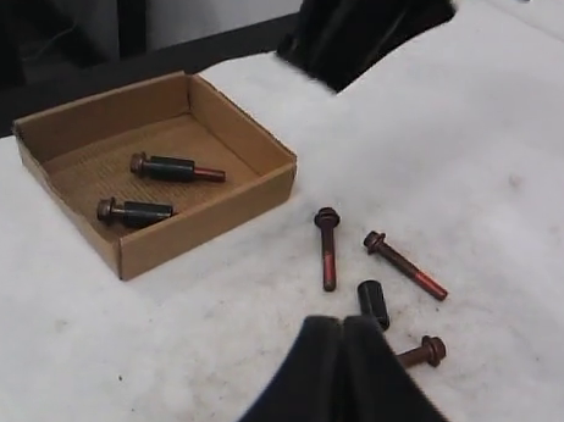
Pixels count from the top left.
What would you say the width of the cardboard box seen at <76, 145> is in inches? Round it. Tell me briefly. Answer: 7 in
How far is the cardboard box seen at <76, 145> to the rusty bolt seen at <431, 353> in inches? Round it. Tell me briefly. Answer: About 13 in apart.
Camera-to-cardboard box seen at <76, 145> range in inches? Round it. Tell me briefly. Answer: Roughly 20 in from the viewpoint.
